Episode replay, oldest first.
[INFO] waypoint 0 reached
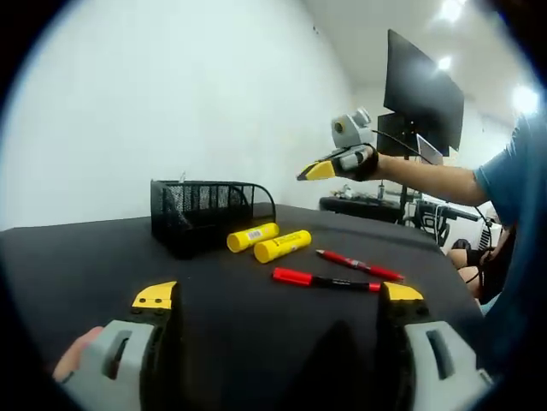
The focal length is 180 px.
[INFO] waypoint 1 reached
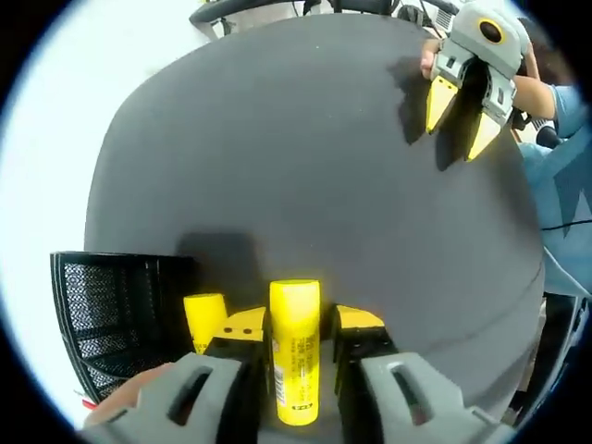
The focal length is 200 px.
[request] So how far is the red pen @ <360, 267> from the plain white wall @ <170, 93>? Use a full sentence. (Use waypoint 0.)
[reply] A straight line from the red pen @ <360, 267> to the plain white wall @ <170, 93> would be 61.5 cm long.
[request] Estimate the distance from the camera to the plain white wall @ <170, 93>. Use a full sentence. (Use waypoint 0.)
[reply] The plain white wall @ <170, 93> lies at roughly 38.2 cm from the camera.
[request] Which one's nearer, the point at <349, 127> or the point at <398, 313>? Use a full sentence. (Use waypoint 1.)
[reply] Depth-wise, of the point at <349, 127> and the point at <398, 313>, the nearer is the point at <398, 313>.
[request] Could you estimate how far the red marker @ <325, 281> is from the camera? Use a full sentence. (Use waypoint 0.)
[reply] Measured from the camera, the red marker @ <325, 281> is 18.8 cm away.
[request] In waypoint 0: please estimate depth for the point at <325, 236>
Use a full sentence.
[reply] The z-distance from the camera to the point at <325, 236> is 39.1 cm.
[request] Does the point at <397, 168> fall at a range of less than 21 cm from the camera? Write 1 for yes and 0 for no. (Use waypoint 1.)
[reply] 1
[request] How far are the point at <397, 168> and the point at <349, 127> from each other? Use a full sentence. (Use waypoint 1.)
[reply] The Euclidean distance from the point at <397, 168> to the point at <349, 127> measures 5.1 cm.
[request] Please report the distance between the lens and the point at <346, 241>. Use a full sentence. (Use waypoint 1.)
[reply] By my estimate, the point at <346, 241> is 12.8 cm from the camera.
